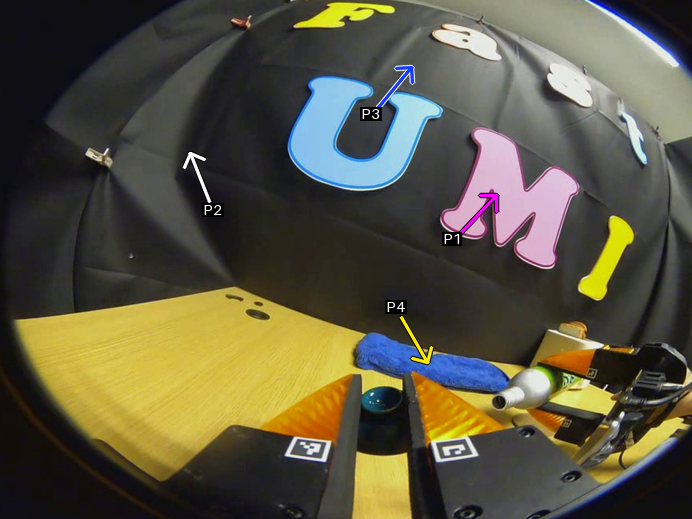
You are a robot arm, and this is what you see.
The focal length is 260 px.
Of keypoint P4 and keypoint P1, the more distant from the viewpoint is keypoint P1.
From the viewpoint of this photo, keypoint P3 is 54cm away.
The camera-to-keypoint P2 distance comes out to 60cm.
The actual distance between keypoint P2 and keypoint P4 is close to 88cm.
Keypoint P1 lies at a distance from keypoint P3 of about 51cm.
